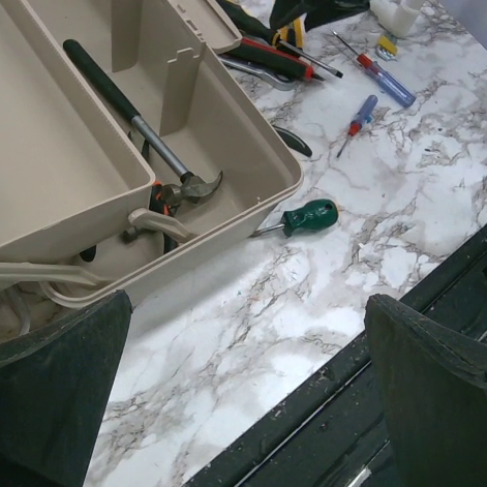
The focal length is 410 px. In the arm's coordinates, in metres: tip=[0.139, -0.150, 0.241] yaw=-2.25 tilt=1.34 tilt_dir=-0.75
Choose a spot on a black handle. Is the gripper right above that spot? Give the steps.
Black handle: pixel (109, 93)
Going straight down, the gripper lands at: (188, 388)
Gap right in the image ~ -0.108 m
Gap up in the image ~ 0.288 m
Image right, in the arm's axes = (cos(yaw), sin(yaw)) = (cos(-2.25), sin(-2.25)) = (-0.628, -0.778)
Image up, in the arm's axes = (-sin(yaw), cos(yaw)) = (0.778, -0.628)
Move = gap right * image right + gap up * image up = -0.108 * (-0.628, -0.778) + 0.288 * (0.778, -0.628) = (0.292, -0.097) m
New position = tip + move = (0.139, -0.150) + (0.292, -0.097) = (0.431, -0.247) m
Length of the move = sqrt(0.292**2 + (-0.097)**2) = 0.308 m
Lined up (within 0.02 m)? 0.308 >= 0.02, so no
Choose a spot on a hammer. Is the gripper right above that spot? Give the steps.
Hammer: pixel (193, 190)
Going straight down, the gripper lands at: (188, 388)
Gap right in the image ~ -0.012 m
Gap up in the image ~ 0.171 m
Image right, in the arm's axes = (cos(yaw), sin(yaw)) = (cos(-2.25), sin(-2.25)) = (-0.628, -0.778)
Image up, in the arm's axes = (-sin(yaw), cos(yaw)) = (0.778, -0.628)
Move = gap right * image right + gap up * image up = -0.012 * (-0.628, -0.778) + 0.171 * (0.778, -0.628) = (0.141, -0.098) m
New position = tip + move = (0.139, -0.150) + (0.141, -0.098) = (0.280, -0.248) m
Length of the move = sqrt(0.141**2 + (-0.098)**2) = 0.172 m
Lined up (within 0.02 m)? 0.172 >= 0.02, so no
